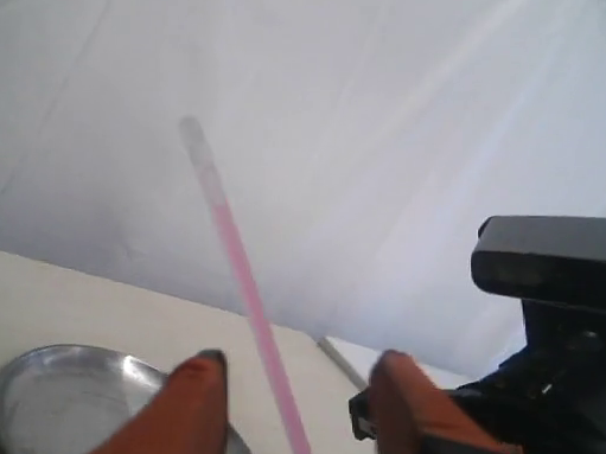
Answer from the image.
Which horizontal and vertical shift centers the end effector on the plate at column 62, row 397? (Unit: m)
Answer: 0.20 m left, then 0.23 m down
Suppose you drive the end effector forward by 0.7 m. Would you still come up short of the plate?
Answer: No
